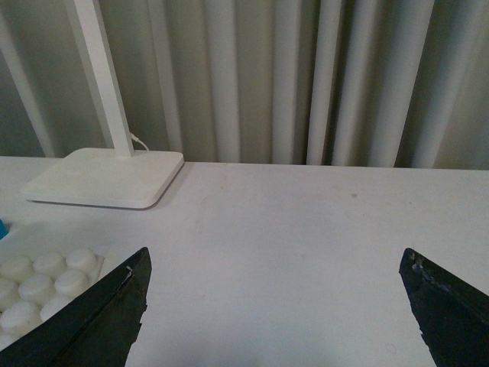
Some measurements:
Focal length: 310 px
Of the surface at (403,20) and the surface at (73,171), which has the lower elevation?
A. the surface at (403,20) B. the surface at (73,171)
B

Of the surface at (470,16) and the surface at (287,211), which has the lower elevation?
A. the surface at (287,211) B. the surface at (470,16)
A

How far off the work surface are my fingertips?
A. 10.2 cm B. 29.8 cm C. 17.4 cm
C

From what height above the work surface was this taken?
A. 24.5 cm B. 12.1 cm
A

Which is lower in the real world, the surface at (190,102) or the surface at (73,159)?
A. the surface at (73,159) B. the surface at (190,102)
A

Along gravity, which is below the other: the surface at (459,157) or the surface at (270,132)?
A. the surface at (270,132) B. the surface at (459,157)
B

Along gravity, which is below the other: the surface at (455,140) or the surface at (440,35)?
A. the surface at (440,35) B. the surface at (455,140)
B

